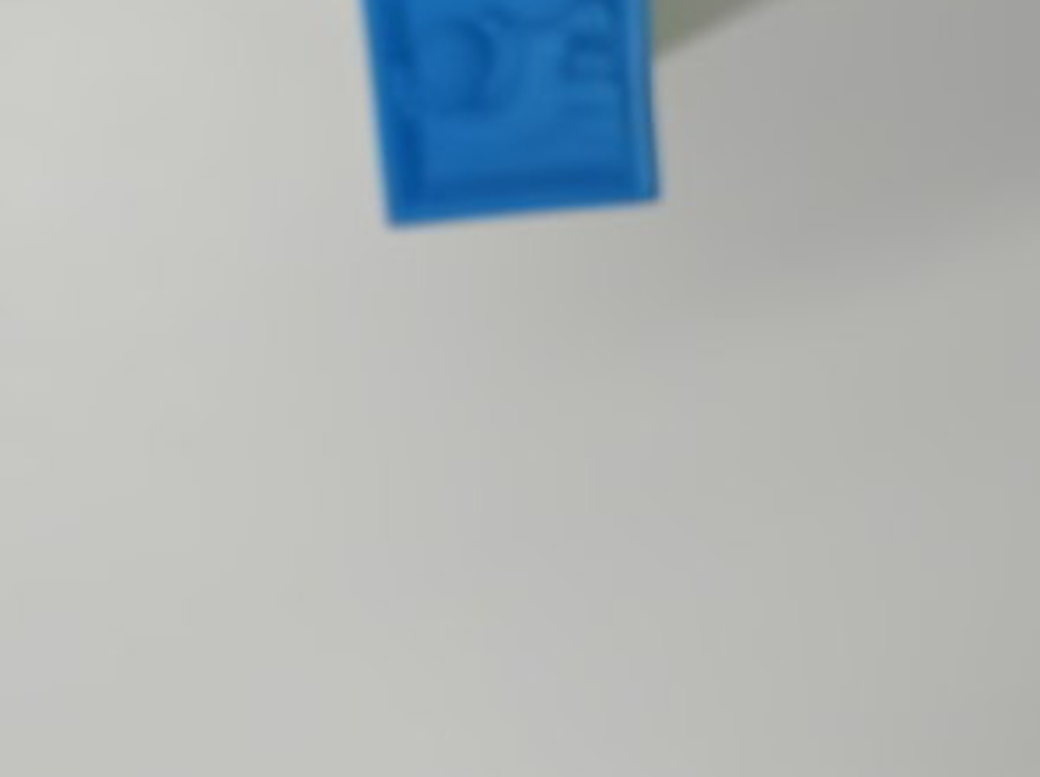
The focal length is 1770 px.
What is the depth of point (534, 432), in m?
0.467
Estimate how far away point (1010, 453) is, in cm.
46.7
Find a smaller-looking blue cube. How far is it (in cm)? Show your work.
Pixel: (509, 15)
Edge pixels: (374, 72), (649, 45)
Size in pixels = sqrt((649 - 374)^2 + (72 - 45)^2) = 276 px
True size: about 5.2 cm
Distance from the camera = focal length * true size / size in pixels = 1770 * 5.2 / 276 = 33.3 cm
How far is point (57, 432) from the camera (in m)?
0.468
